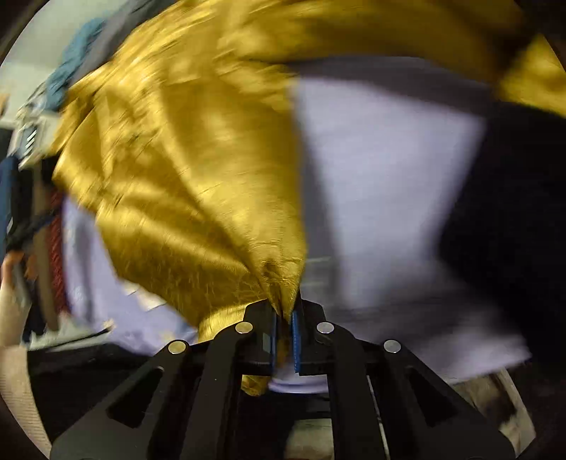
| point column 246, row 180 distance from lens (millimetres) | 126 |
| point column 310, row 382 distance from lens (millimetres) | 153 |
| point column 331, row 249 distance from lens (millimetres) | 141 |
| point column 313, row 321 distance from lens (millimetres) | 82 |
| point column 241, row 275 distance from lens (millimetres) | 134 |
| point column 424, row 319 distance from lens (millimetres) | 119 |
